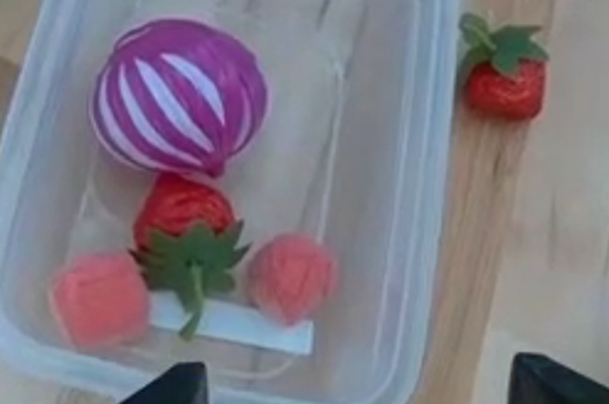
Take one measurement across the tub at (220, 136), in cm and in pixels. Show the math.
Actual size ≈ 12.4 cm
Edge pixels: (21, 83), (446, 195)
Apparent size = sqrt((446 - 21)^2 + (195 - 83)^2) = 440 px
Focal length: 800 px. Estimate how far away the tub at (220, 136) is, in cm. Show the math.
Distance = focal length * actual size / apparent size = 800 * 12.4 / 440 = 22.5 cm
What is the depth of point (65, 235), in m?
0.255
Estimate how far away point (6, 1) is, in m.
0.275
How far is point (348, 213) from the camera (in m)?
0.285
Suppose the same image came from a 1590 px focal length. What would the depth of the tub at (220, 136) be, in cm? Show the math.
Distance = focal length * actual size / apparent size = 1590 * 12.4 / 440 = 44.8 cm
